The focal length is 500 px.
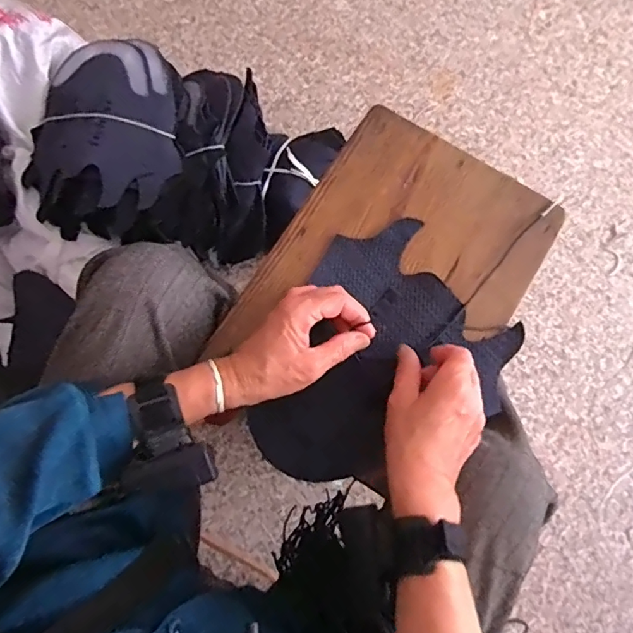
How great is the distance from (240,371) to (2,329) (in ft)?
2.02

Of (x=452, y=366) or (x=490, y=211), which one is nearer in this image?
(x=452, y=366)

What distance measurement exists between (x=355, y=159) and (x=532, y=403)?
57.4 cm

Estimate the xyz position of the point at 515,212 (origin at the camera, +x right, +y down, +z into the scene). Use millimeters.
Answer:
(199, -104, 496)

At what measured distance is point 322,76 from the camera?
98.9cm

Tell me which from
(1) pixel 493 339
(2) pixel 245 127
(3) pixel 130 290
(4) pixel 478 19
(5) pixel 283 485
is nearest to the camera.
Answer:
(3) pixel 130 290

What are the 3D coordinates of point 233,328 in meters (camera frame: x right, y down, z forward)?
(-0.079, 0.011, 0.471)

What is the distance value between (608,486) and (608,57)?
2.744ft

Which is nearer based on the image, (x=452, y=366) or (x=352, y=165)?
(x=452, y=366)

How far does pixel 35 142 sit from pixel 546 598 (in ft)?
3.41

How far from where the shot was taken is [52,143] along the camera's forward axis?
68.2cm

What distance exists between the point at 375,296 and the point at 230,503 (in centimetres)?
52.1

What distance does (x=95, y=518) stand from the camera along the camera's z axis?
40.2 cm

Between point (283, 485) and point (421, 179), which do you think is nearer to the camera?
point (421, 179)

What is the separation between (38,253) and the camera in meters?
0.72

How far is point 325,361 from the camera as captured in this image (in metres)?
0.40

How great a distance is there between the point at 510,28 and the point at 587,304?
23.19 inches

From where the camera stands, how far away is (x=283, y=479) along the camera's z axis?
0.84 metres

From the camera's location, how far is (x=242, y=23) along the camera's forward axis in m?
1.00

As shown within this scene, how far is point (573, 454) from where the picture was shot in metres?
0.84

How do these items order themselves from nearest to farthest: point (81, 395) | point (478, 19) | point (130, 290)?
point (81, 395), point (130, 290), point (478, 19)

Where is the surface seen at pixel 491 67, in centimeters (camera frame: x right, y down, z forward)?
(35.4, -50.3, 100.2)

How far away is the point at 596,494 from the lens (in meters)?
0.82
